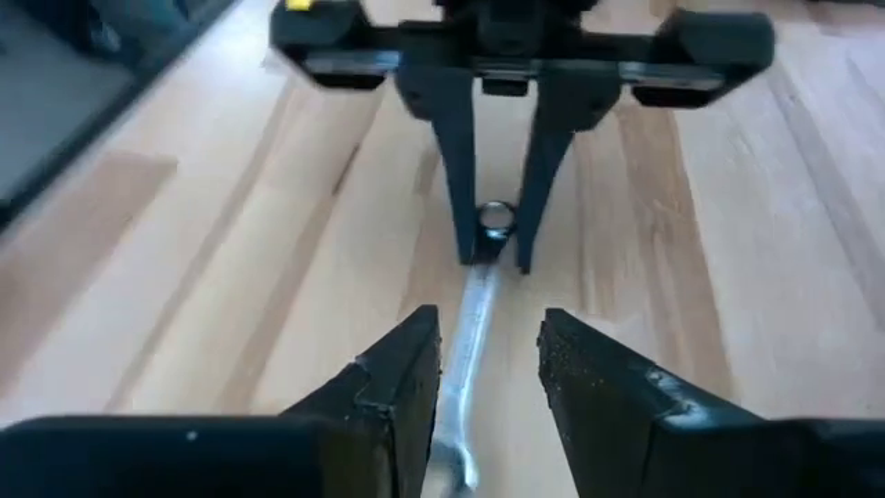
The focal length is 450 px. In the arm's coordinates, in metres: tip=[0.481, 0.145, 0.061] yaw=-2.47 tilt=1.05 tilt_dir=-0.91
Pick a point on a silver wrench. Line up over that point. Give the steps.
Silver wrench: at (452, 458)
Spot straight below the gripper: (473, 419)
Gap right in the picture ≈ -0.008 m
Gap up in the picture ≈ -0.013 m
Picture right, in the arm's axes = (cos(yaw), sin(yaw)) = (cos(-2.47), sin(-2.47)) = (-0.783, -0.622)
Picture up, in the arm's axes = (-sin(yaw), cos(yaw)) = (0.622, -0.783)
Move = gap right × picture right + gap up × picture up = -0.008 × (-0.783, -0.622) + (-0.013) × (0.622, -0.783) = (-0.002, 0.015) m
New position = tip + move = (0.481, 0.145) + (-0.002, 0.015) = (0.479, 0.160) m
Length of the move = √((-0.002)² + 0.015²) = 0.015 m
Already lined up (within 0.02 m)? 0.015 < 0.02, so yes
